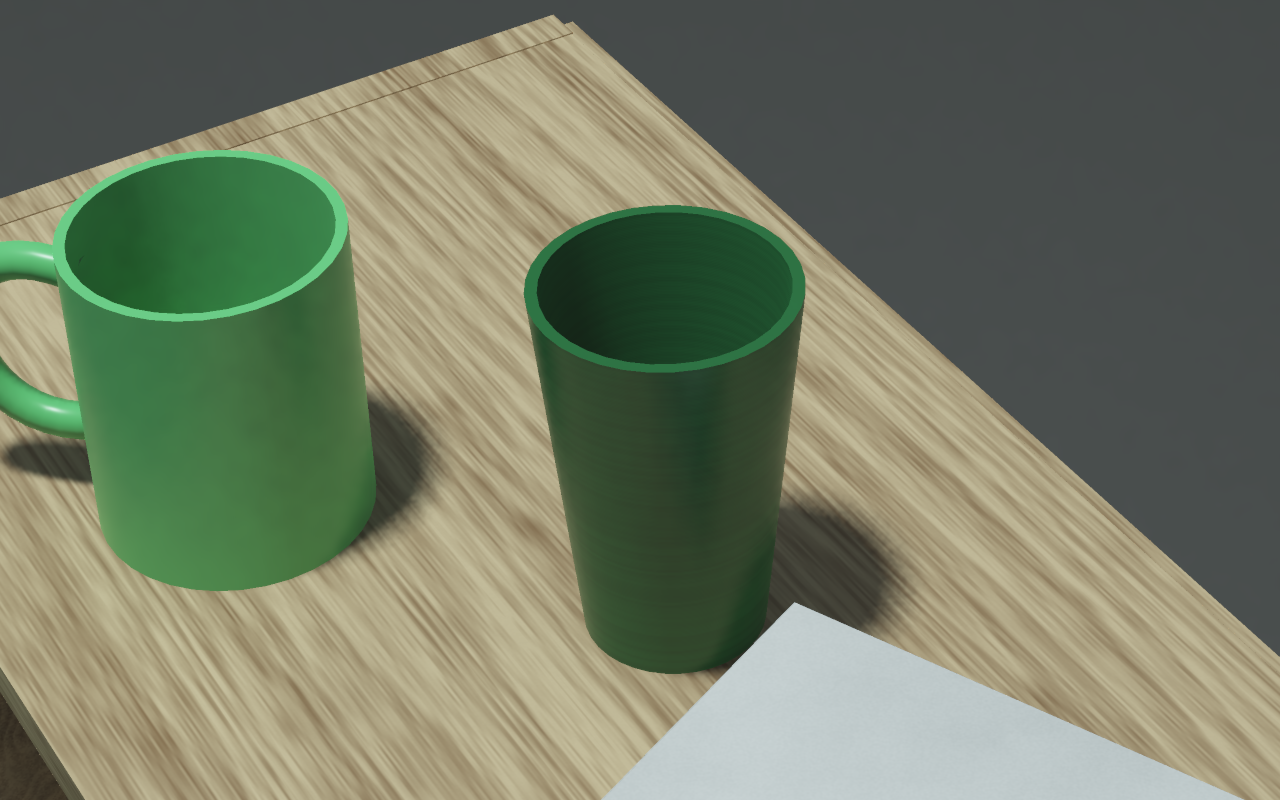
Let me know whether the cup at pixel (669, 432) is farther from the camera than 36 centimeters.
yes
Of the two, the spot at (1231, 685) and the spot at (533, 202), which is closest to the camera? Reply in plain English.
The spot at (1231, 685) is closer.
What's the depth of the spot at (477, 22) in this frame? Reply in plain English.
The depth is 348.0 centimeters.
